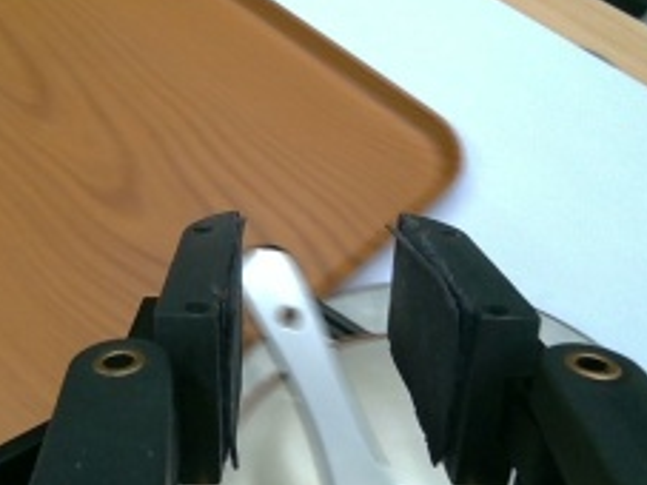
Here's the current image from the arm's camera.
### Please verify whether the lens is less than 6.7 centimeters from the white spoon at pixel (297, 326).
no

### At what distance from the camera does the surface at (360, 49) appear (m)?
0.358 meters

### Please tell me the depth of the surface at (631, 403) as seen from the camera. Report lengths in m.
0.066 meters

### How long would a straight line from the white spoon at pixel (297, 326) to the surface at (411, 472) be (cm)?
7.0 centimeters

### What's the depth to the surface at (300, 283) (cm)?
16.8 centimeters

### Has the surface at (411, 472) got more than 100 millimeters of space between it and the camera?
yes

